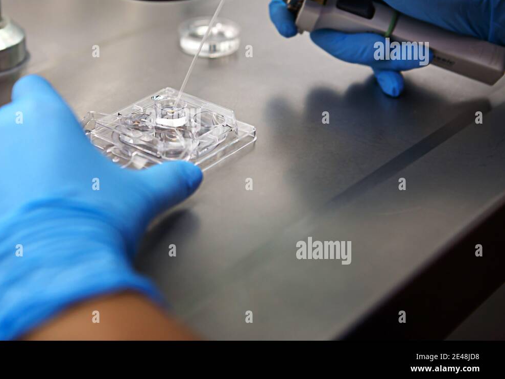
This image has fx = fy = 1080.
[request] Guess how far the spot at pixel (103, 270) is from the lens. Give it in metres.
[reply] It's roughly 0.435m from the lens.
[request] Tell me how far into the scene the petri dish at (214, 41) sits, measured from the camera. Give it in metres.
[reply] About 0.681m from the camera.
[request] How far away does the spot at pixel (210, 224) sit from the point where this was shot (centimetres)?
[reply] Looks like 50.9cm.
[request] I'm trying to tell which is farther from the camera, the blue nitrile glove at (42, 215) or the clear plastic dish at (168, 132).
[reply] The clear plastic dish is more distant.
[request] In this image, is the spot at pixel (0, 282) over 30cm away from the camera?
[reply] yes
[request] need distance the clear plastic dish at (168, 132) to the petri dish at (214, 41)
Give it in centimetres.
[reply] Just about 13.0cm.
